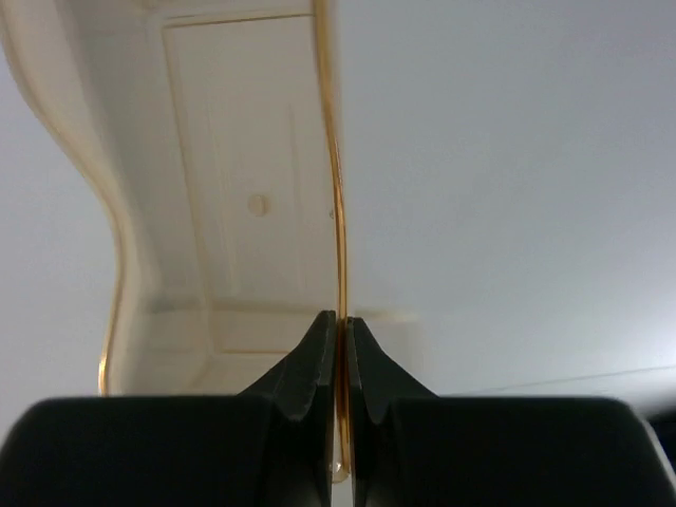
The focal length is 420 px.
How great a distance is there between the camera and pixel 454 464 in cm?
3.1

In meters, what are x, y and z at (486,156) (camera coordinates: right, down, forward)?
(0.110, -0.080, 0.325)

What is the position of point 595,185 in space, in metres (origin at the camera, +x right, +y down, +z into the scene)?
(0.202, -0.059, 0.333)

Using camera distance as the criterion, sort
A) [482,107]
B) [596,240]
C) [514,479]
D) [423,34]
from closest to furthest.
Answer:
[514,479], [423,34], [482,107], [596,240]

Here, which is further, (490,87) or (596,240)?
(596,240)

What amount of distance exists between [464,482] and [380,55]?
30.4cm

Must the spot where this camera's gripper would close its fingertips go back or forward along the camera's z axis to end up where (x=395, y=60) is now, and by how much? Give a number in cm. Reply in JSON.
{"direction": "forward", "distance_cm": 14.3}

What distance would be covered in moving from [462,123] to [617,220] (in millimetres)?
159

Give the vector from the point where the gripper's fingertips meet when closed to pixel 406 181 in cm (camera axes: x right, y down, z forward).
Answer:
(5.0, -8.3, 18.0)

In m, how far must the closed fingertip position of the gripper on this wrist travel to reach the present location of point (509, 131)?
0.24

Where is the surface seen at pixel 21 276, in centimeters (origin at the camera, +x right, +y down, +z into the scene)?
(-23.9, 1.3, 30.3)

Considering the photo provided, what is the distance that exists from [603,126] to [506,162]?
76 millimetres

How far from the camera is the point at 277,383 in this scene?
0.269 feet

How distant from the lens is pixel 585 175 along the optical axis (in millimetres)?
331

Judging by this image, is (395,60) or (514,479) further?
(395,60)

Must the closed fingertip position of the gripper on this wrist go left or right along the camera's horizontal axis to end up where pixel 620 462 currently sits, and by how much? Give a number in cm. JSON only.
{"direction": "right", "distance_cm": 2.3}

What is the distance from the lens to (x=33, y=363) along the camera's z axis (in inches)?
12.99

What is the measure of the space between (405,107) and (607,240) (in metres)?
0.21

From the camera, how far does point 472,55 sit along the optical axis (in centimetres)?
29.4

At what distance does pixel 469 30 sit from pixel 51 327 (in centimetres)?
39.4

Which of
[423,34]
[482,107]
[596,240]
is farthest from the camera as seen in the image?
[596,240]

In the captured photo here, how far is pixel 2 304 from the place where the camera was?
29.2cm

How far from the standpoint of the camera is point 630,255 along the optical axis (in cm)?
35.6

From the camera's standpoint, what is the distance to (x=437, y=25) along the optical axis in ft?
0.93

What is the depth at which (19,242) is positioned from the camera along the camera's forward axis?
29.5cm

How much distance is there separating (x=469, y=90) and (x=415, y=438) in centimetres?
31.7

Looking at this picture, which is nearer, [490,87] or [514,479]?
[514,479]
